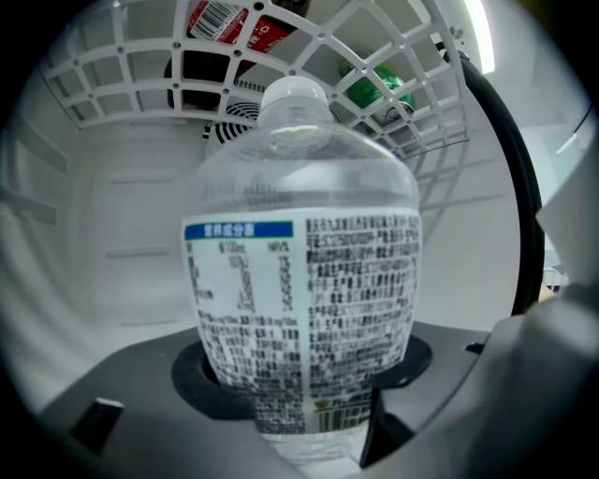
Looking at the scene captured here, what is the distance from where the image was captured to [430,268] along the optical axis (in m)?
0.138

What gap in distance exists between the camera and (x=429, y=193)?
0.133 meters

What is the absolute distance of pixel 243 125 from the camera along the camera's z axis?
102mm

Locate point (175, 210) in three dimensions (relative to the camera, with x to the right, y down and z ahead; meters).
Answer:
(-0.095, -0.023, 0.085)

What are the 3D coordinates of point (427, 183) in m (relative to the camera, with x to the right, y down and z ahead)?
(0.157, -0.070, 0.133)

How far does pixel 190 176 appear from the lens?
0.090 meters

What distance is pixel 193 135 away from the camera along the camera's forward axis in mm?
86

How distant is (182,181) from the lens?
8.7cm

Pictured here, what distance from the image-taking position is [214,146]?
0.311 ft

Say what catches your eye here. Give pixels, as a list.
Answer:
- clear water bottle (301, 271)
- white wire shelf (140, 56)

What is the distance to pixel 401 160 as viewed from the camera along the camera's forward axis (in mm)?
153
